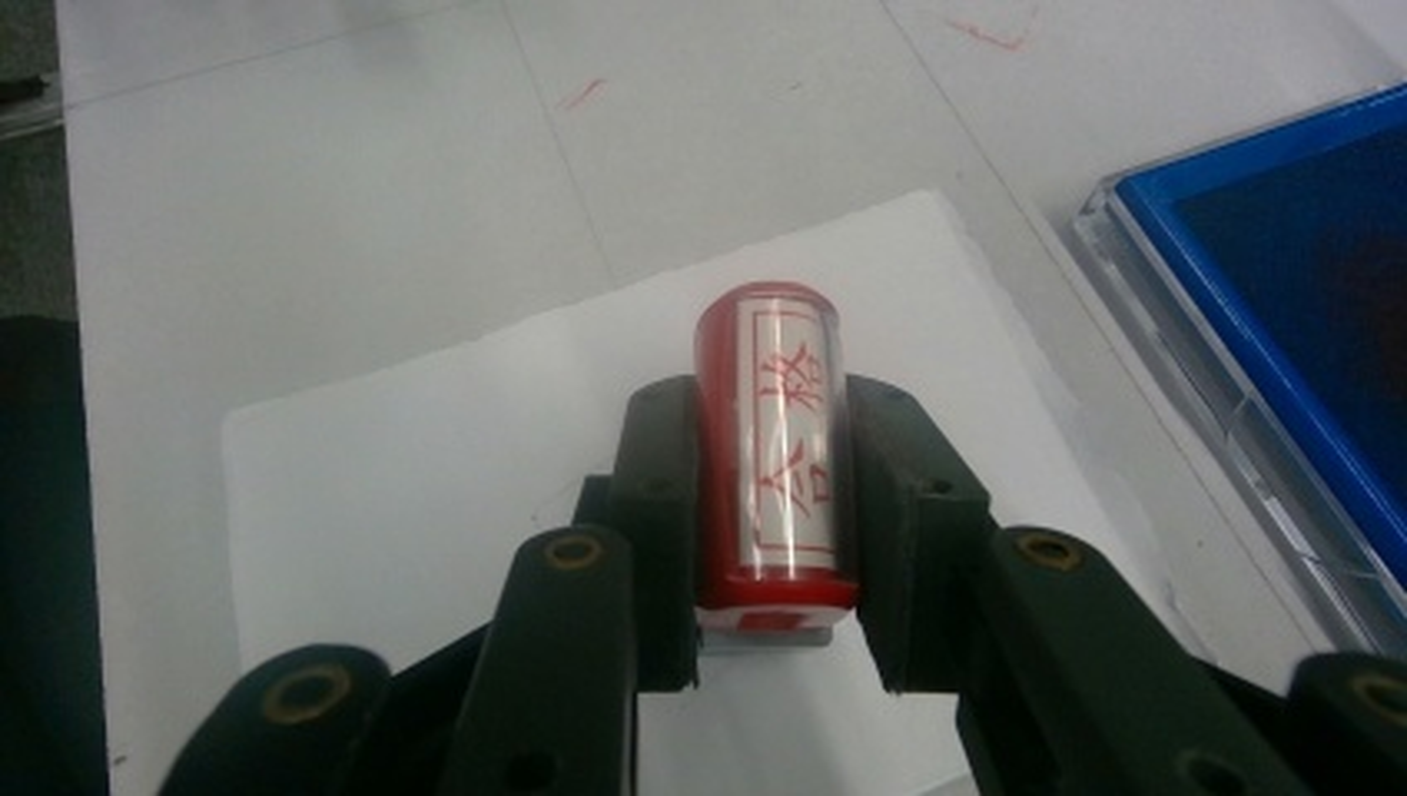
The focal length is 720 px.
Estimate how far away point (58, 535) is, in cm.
14.0
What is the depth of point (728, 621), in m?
0.09
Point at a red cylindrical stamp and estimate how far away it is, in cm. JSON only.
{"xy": [774, 489], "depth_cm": 8.6}
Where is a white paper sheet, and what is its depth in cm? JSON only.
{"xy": [396, 472], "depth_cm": 13.6}
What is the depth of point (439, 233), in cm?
15.8
